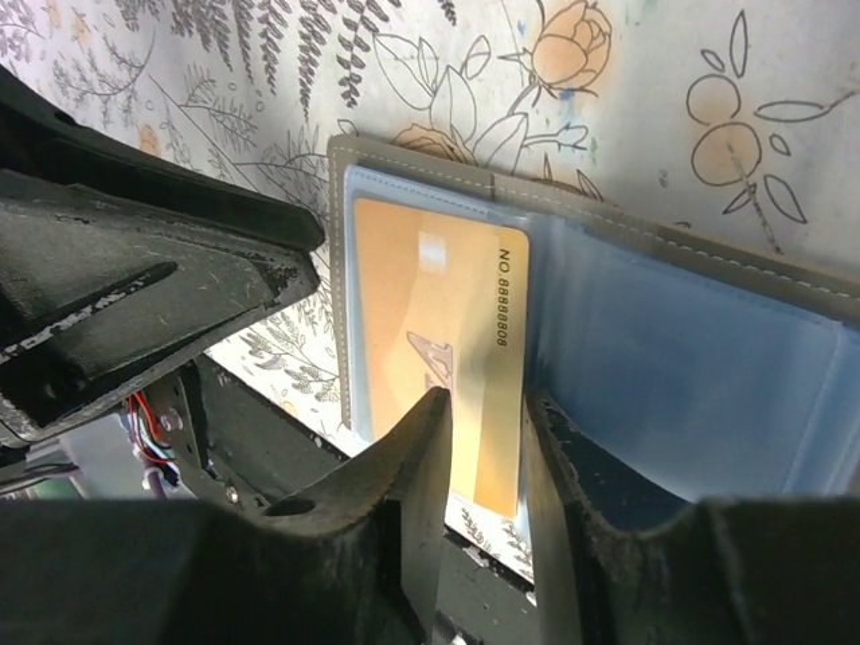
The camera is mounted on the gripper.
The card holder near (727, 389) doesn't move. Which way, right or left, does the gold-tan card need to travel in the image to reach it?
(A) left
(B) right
(B)
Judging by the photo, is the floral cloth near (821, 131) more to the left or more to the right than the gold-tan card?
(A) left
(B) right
(B)
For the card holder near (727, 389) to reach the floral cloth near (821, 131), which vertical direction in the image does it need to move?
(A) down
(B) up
(B)
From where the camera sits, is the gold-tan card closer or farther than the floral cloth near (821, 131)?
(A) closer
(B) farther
(B)
